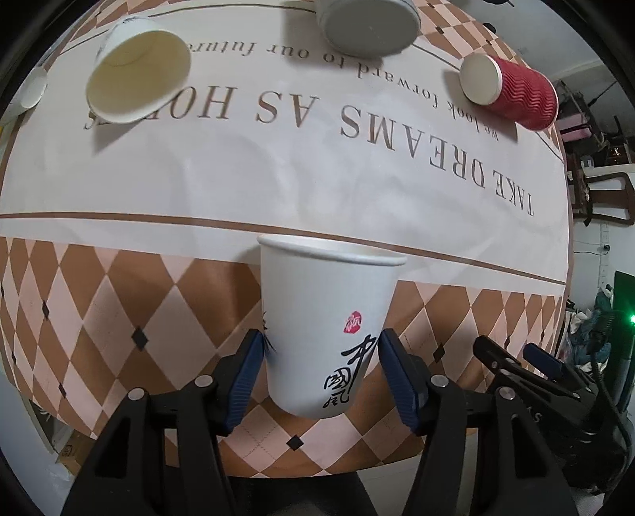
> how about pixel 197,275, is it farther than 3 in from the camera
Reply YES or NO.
YES.
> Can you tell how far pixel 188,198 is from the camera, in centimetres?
About 13.8 cm.
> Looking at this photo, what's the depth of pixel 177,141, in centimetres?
About 13.1 cm.
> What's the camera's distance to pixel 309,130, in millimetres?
About 152 mm.
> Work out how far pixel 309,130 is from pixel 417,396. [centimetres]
About 16.7 cm.
